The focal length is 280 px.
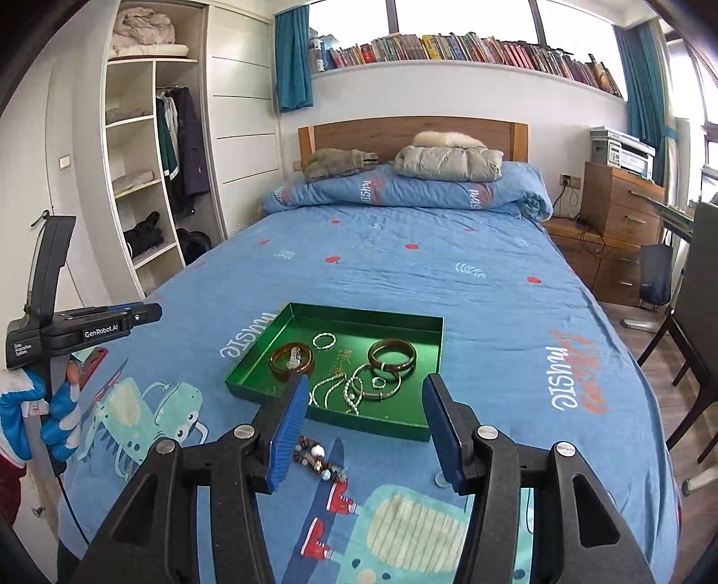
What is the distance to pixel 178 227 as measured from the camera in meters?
1.509

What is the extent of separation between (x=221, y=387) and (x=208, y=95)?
1667 millimetres

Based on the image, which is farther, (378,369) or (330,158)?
(330,158)

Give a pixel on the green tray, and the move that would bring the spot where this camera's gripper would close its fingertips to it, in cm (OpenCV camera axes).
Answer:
(251, 379), offset (-18.5, 8.1, 27.8)

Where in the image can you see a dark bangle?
(392, 355)

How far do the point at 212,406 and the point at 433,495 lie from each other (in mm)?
341

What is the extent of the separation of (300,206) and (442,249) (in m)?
0.962

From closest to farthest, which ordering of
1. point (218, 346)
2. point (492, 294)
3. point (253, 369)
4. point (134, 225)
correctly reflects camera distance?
1. point (253, 369)
2. point (218, 346)
3. point (492, 294)
4. point (134, 225)

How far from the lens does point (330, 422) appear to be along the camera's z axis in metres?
0.332

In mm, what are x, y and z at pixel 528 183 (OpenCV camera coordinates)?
(825, -626, 1126)

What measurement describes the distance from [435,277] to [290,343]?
1.296ft

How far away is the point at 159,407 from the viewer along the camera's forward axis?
0.359 meters

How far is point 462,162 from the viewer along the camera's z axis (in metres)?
1.147

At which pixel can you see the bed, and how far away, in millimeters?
(448, 269), 706 millimeters

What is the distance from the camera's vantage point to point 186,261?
1.439 m

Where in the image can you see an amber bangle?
(290,357)

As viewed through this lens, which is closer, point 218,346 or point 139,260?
point 218,346

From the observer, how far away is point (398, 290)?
2.047 ft

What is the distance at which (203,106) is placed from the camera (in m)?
1.093

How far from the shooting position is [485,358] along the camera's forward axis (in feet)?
1.364

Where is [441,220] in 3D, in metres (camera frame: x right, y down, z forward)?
(0.322, -0.364, 1.102)
